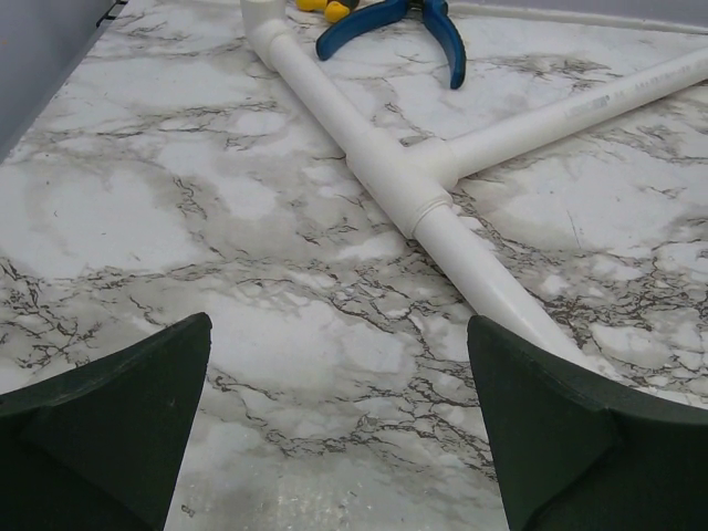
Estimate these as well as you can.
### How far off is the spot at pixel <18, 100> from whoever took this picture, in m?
Maybe 0.338m.

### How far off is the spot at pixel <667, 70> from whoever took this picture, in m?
Maybe 0.325m.

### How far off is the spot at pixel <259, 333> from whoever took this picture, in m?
Maybe 0.220m.

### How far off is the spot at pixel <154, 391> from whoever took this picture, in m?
Maybe 0.108m.

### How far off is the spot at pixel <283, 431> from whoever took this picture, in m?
Maybe 0.194m.

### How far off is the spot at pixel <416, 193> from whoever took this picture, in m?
Maybe 0.235m.

